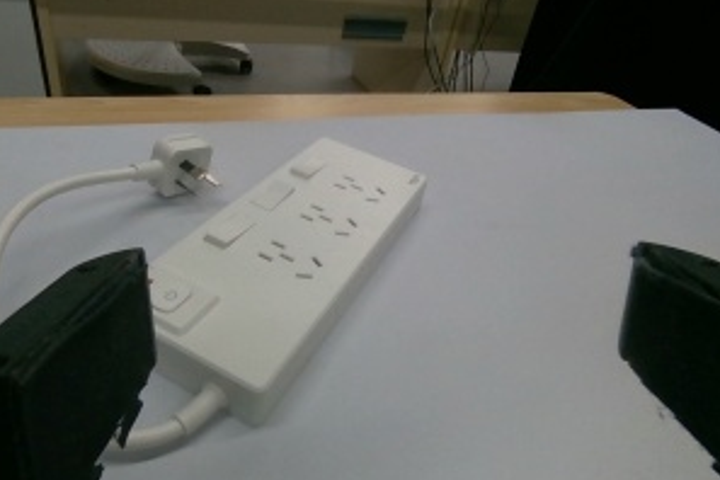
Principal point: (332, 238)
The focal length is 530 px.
**Question:** Report the vector from the camera to the power strip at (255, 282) as three numbers in centimetres, with axes x right, y down, z forward.
**Answer:** (-3.8, 2.2, 25.7)

**Question:** With the camera at the origin and axes x right, y down, z forward, what are the coordinates of the plug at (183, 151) in centimetres?
**Answer:** (-9.1, -5.3, 32.0)

